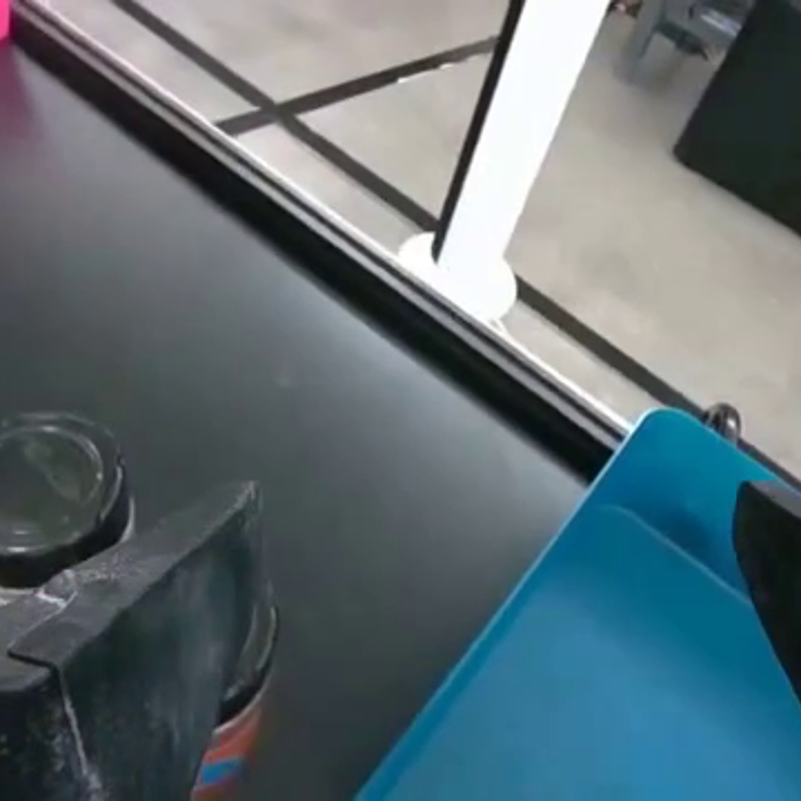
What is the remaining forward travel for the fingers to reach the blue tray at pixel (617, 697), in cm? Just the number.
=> 14.1
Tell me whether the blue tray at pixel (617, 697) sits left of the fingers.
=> Nope.
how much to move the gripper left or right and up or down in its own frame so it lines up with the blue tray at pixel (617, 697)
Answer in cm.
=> 6.0 to the right and 16.6 down
